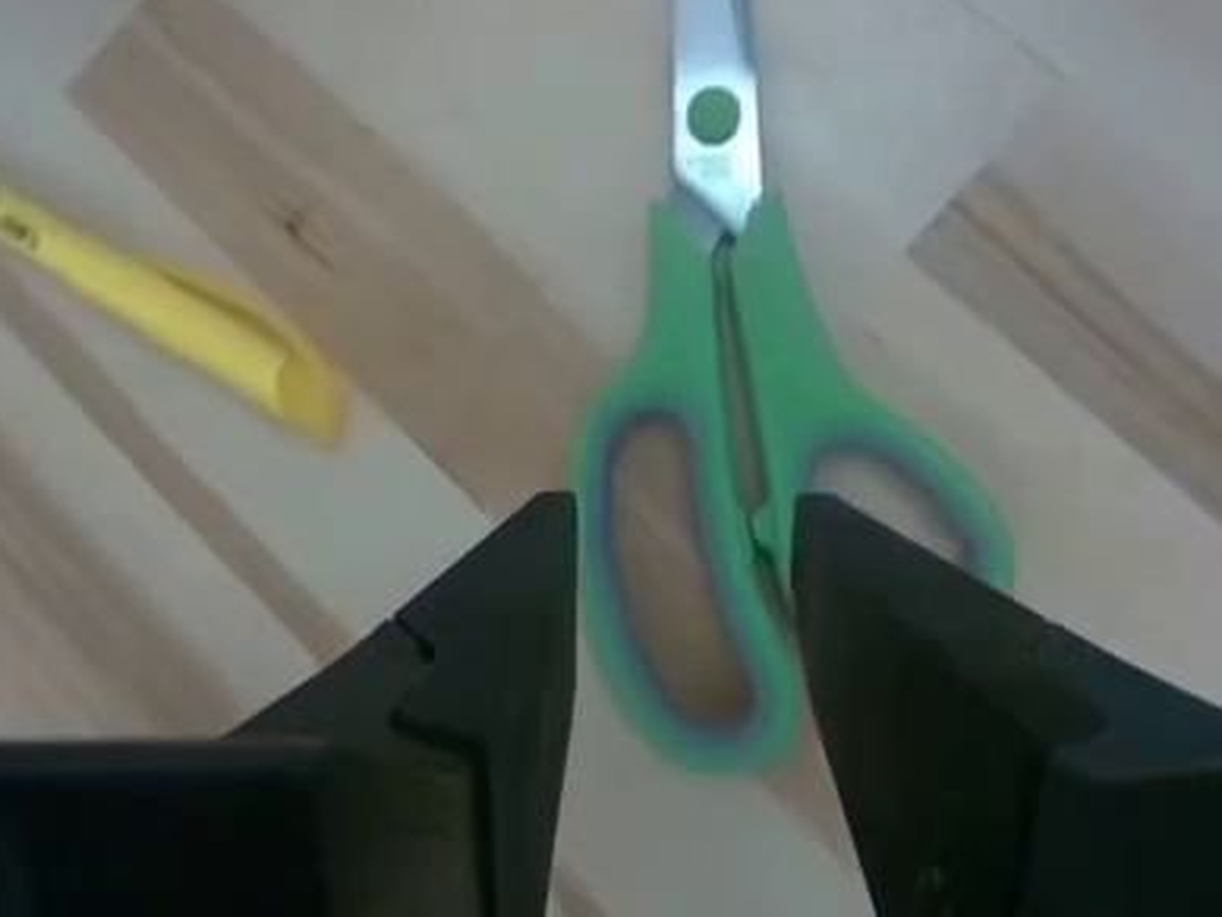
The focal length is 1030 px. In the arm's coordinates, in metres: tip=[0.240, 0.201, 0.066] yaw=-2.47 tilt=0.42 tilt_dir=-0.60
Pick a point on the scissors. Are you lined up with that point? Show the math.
Scissors: pixel (785, 408)
Going straight down, the gripper lands at: (702, 473)
Gap right in the picture ≈ 0.016 m
Gap up in the picture ≈ 0.012 m
Picture right, in the arm's axes = (cos(yaw), sin(yaw)) = (cos(-2.47), sin(-2.47)) = (-0.783, -0.622)
Picture up, in the arm's axes = (-sin(yaw), cos(yaw)) = (0.622, -0.783)
Move = gap right * picture right + gap up * picture up = 0.016 * (-0.783, -0.622) + 0.012 * (0.622, -0.783) = (-0.005, -0.019) m
Goal = tip + move = (0.240, 0.201) + (-0.005, -0.019) = (0.235, 0.182) m
Distance to move = sqrt((-0.005)^2 + (-0.019)^2) = 0.01965 m
Lined up (within 0.02 m)? 0.01965 < 0.02, so yes
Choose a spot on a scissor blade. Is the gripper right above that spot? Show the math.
Scissor blade: pixel (716, 140)
Going straight down, the gripper lands at: (702, 473)
Gap right in the picture ≈ 0.003 m
Gap up in the picture ≈ 0.063 m
Picture right, in the arm's axes = (cos(yaw), sin(yaw)) = (cos(-2.47), sin(-2.47)) = (-0.783, -0.622)
Picture up, in the arm's axes = (-sin(yaw), cos(yaw)) = (0.622, -0.783)
Move = gap right * picture right + gap up * picture up = 0.003 * (-0.783, -0.622) + 0.063 * (0.622, -0.783) = (0.037, -0.051) m
Goal = tip + move = (0.240, 0.201) + (0.037, -0.051) = (0.277, 0.150) m
Distance to move = sqrt(0.037^2 + (-0.051)^2) = 0.063 m
Lined up (within 0.02 m)? 0.063 >= 0.02, so no
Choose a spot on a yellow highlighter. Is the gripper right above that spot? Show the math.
Yellow highlighter: pixel (218, 329)
Going straight down, the gripper lands at: (702, 473)
Gap right in the picture ≈ -0.093 m
Gap up in the picture ≈ 0.027 m
Picture right, in the arm's axes = (cos(yaw), sin(yaw)) = (cos(-2.47), sin(-2.47)) = (-0.783, -0.622)
Picture up, in the arm's axes = (-sin(yaw), cos(yaw)) = (0.622, -0.783)
Move = gap right * picture right + gap up * picture up = -0.093 * (-0.783, -0.622) + 0.027 * (0.622, -0.783) = (0.090, 0.037) m
Goal = tip + move = (0.240, 0.201) + (0.090, 0.037) = (0.330, 0.238) m
Distance to move = sqrt(0.090^2 + 0.037^2) = 0.097 m
Lined up (within 0.02 m)? 0.097 >= 0.02, so no
